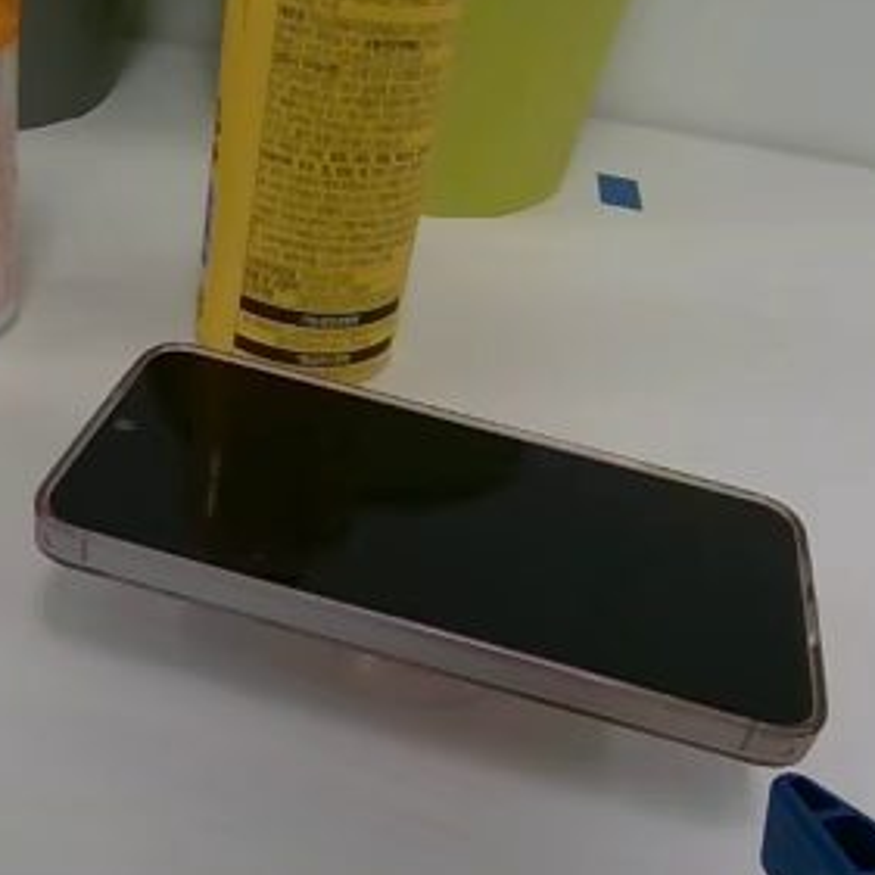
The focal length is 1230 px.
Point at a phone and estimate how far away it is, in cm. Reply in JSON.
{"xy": [633, 596], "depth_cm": 25.4}
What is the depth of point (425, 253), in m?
0.468
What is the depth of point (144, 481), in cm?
26.1
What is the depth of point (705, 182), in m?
0.584
